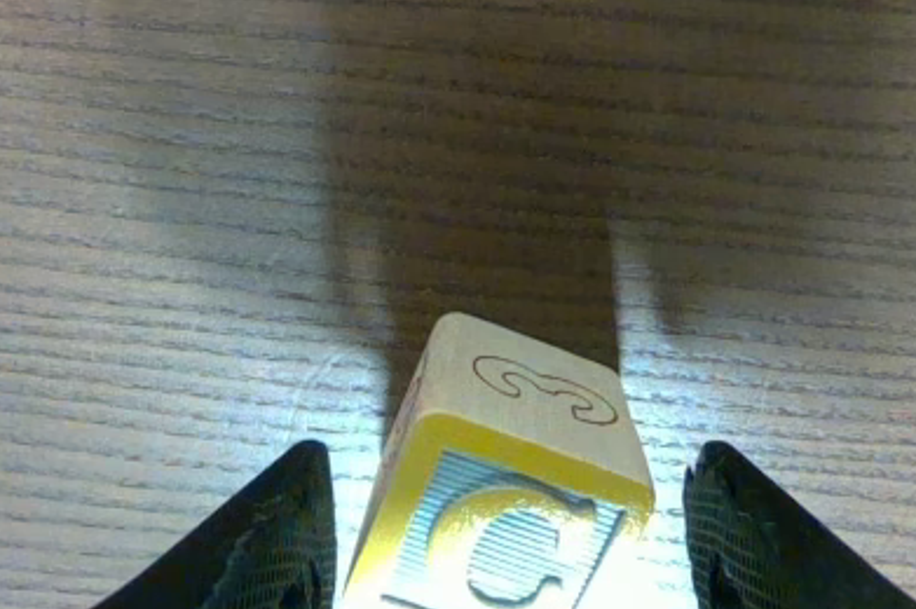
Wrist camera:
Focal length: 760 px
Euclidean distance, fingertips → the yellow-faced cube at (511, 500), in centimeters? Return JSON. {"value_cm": 1.0}
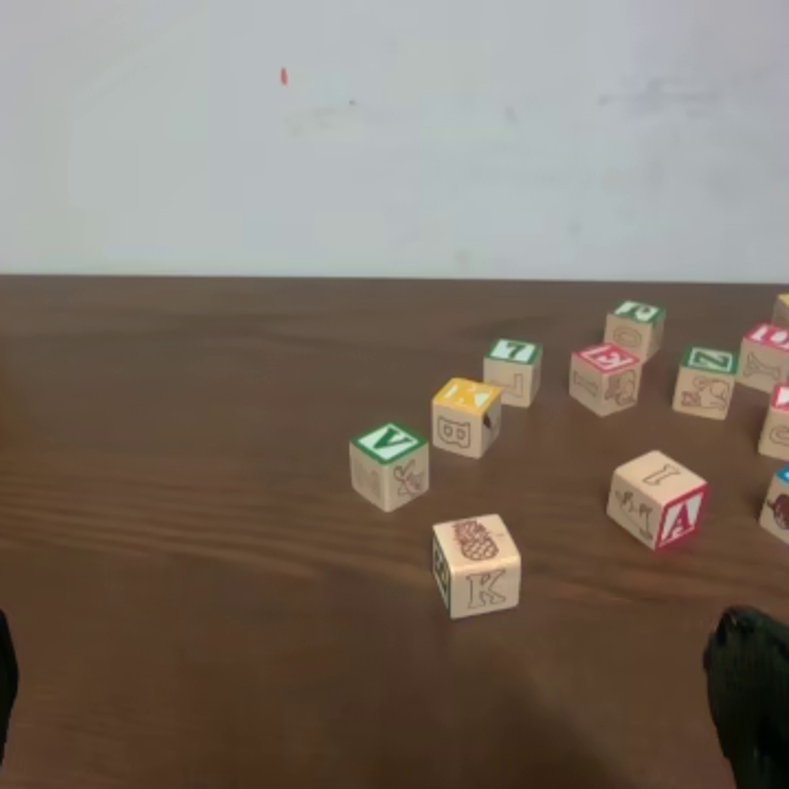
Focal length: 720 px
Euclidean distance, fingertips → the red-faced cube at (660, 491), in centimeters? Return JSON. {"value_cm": 26.4}
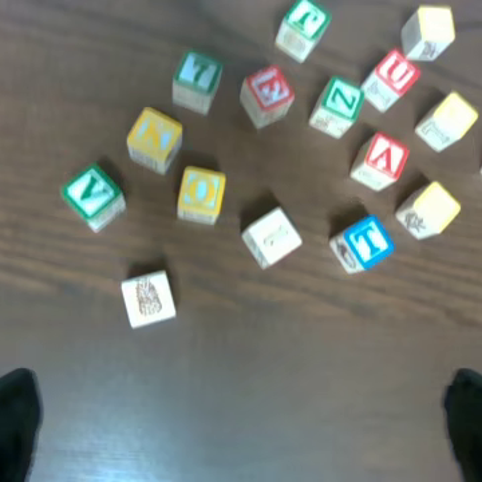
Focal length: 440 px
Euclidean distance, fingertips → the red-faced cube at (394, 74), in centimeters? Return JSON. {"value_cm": 32.9}
